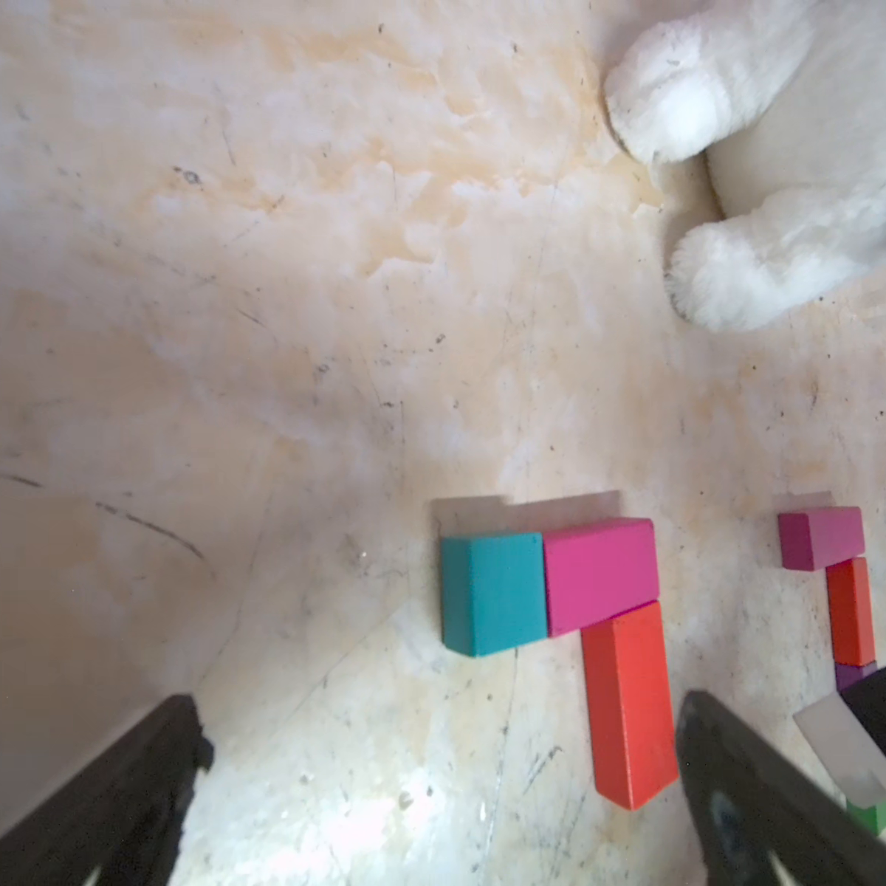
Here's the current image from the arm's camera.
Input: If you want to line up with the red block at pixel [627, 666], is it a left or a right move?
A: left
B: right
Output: B
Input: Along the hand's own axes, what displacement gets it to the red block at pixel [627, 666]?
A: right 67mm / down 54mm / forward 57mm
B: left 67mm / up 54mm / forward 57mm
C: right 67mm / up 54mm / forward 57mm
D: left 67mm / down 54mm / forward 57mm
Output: A
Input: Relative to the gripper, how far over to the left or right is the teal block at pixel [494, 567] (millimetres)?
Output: Right 17mm.
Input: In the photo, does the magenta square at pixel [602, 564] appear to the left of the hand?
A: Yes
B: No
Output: B
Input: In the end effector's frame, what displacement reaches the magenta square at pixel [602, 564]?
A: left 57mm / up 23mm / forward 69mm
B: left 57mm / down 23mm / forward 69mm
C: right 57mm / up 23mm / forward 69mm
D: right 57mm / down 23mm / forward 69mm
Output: D
